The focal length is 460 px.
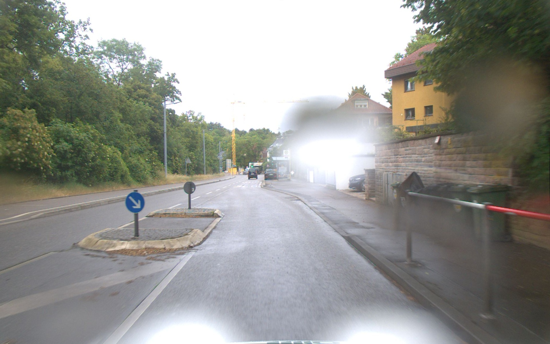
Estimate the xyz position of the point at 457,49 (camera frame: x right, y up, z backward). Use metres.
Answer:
(4.05, 2.59, -10.51)

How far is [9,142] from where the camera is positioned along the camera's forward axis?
22.7m

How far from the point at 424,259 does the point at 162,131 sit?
5652 cm

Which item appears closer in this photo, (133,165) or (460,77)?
(460,77)

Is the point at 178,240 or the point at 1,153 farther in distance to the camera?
the point at 1,153

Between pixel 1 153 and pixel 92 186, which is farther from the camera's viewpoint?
pixel 92 186

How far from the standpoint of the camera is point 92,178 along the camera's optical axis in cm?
2936

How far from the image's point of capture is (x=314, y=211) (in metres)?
17.0

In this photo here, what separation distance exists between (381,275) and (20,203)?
678 inches

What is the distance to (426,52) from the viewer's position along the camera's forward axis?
10.6 meters

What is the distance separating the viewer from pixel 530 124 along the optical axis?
25.7 ft

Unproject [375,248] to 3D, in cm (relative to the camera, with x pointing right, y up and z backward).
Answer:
(172, -136, -828)

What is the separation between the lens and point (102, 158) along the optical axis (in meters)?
30.0

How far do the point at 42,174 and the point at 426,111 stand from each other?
1240 inches

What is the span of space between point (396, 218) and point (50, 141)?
2043 cm

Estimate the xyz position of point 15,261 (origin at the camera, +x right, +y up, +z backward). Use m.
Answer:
(-4.28, -1.42, -7.49)

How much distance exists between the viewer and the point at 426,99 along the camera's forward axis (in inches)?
1637

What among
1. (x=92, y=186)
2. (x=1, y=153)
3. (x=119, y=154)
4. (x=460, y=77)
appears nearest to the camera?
(x=460, y=77)

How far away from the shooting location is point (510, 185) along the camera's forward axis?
889 cm

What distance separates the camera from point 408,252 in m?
7.78

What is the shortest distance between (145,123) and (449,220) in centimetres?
4788

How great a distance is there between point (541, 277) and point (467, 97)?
424 cm

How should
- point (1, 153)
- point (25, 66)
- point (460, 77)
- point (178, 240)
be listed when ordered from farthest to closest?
point (25, 66)
point (1, 153)
point (460, 77)
point (178, 240)
